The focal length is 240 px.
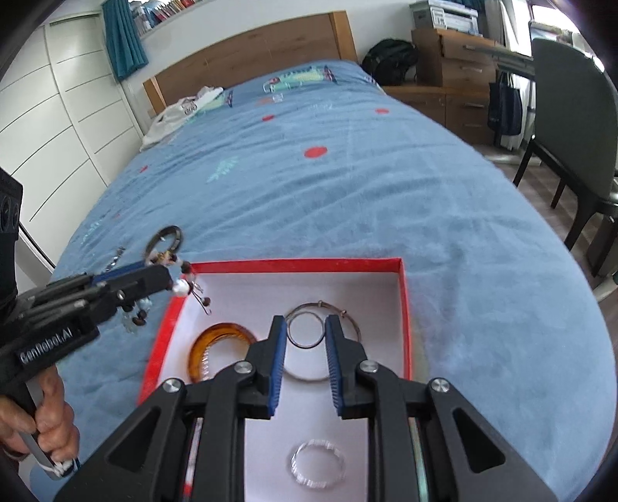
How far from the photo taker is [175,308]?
0.664ft

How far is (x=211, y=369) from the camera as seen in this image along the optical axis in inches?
7.33

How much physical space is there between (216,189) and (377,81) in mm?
1306

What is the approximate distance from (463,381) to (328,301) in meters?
0.13

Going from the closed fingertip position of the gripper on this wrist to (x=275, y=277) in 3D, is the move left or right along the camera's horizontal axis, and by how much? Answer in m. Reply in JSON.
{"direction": "left", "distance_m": 0.028}

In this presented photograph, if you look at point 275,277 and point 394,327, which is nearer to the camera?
point 394,327

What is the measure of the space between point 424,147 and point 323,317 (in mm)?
343

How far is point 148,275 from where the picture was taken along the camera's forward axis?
0.12 metres

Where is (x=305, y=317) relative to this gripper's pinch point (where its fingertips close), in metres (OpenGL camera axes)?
(-0.001, -0.012, -0.070)

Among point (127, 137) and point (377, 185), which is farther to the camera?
point (127, 137)

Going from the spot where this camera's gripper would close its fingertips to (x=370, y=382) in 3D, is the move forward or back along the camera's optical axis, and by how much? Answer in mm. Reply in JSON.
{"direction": "back", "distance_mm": 56}

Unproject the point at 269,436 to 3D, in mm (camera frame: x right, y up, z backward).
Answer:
(-28, -134, -142)

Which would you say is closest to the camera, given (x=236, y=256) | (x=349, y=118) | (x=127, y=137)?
(x=236, y=256)

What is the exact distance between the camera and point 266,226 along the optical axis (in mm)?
290

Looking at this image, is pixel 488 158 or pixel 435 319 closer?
pixel 435 319

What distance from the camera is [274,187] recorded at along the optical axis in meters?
0.35

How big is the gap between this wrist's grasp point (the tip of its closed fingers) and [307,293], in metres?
0.08

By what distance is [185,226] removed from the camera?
0.34 m

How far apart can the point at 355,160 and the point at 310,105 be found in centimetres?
48.7

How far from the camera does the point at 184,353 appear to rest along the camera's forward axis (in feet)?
0.65

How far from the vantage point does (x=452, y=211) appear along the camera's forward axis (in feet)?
0.74

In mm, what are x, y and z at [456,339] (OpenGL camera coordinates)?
(114, -60, -145)

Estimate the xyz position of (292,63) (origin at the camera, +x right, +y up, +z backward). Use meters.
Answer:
(-0.088, 1.305, -1.175)

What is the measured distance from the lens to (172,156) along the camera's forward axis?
2.212 ft

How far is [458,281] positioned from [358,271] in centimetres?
9.0

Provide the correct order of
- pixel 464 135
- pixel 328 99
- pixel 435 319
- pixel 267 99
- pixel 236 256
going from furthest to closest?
pixel 464 135, pixel 267 99, pixel 328 99, pixel 236 256, pixel 435 319

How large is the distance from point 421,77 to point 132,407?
2.00 m
